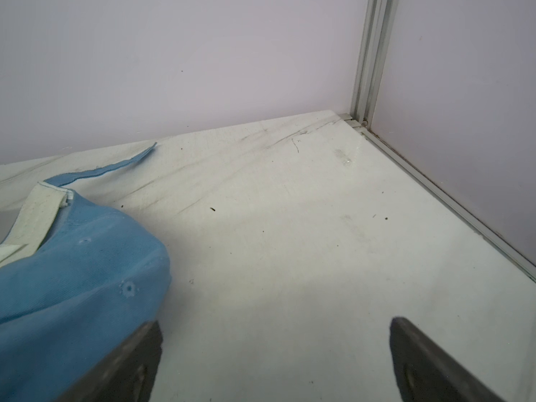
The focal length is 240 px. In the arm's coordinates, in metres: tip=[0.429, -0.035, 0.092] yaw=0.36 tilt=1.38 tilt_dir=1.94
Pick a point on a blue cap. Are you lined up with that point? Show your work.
Blue cap: pixel (43, 282)
Where the gripper would land if lowered vertically: (278, 396)
Gap right in the image ~ -0.135 m
Gap up in the image ~ 0.037 m
Image right, in the arm's axes = (cos(yaw), sin(yaw)) = (cos(0.36), sin(0.36)) = (0.936, 0.352)
Image up, in the arm's axes = (-sin(yaw), cos(yaw)) = (-0.352, 0.936)
Move = gap right * image right + gap up * image up = -0.135 * (0.936, 0.352) + 0.037 * (-0.352, 0.936) = (-0.139, -0.013) m
Goal = tip + move = (0.429, -0.035) + (-0.139, -0.013) = (0.290, -0.048) m
Distance to move = sqrt((-0.139)**2 + (-0.013)**2) = 0.140 m
Lined up (within 0.02 m)? 0.140 >= 0.02, so no
